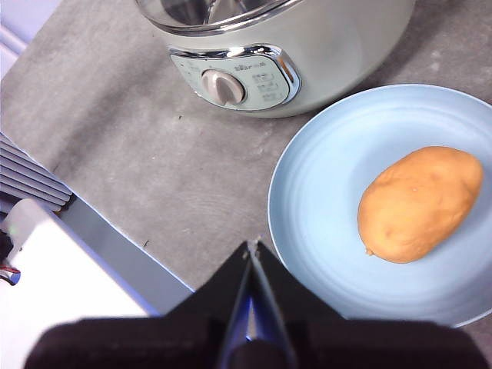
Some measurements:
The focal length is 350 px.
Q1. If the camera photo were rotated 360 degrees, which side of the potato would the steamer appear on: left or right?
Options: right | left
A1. left

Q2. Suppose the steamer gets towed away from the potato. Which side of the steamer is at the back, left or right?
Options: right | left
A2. right

